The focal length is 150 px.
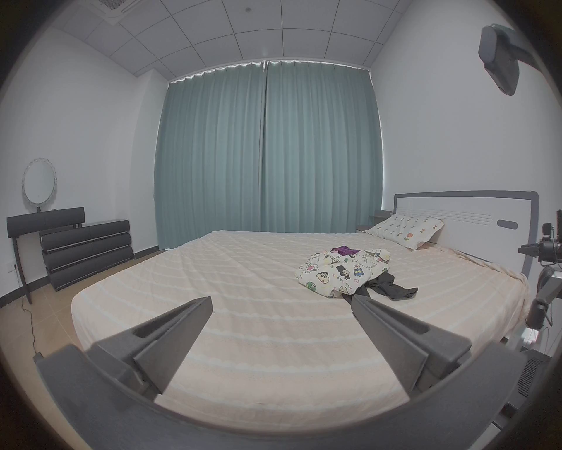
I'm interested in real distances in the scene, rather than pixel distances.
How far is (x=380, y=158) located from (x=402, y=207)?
79.6 cm

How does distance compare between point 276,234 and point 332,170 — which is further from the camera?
point 332,170

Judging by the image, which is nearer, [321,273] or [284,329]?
[284,329]

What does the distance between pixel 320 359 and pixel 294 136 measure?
6.698 feet

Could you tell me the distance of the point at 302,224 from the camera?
6.179ft

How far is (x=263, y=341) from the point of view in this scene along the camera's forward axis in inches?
11.01

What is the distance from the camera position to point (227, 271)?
0.618 metres

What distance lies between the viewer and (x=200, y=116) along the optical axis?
1725 millimetres

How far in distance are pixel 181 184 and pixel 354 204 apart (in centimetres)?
235.7

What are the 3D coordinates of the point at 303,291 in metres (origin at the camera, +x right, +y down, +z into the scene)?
(0.077, 0.226, 0.490)

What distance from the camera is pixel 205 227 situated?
1.923 m

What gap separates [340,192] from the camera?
1.821 metres

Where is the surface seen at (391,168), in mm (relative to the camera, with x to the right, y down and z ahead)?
(1370, -696, 1541)

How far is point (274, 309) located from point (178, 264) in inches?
20.91

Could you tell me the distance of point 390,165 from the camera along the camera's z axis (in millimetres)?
1551

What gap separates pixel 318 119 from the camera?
169.7cm

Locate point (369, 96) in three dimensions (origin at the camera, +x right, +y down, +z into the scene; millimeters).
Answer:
(1285, -1855, 1579)

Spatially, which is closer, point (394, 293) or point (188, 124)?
point (394, 293)

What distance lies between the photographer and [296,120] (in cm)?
171.1

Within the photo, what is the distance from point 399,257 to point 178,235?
2502 millimetres

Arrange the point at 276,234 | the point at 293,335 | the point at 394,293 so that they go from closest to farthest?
the point at 293,335, the point at 394,293, the point at 276,234

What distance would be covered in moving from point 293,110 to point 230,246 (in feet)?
6.079

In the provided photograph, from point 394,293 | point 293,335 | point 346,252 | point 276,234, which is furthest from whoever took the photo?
point 276,234
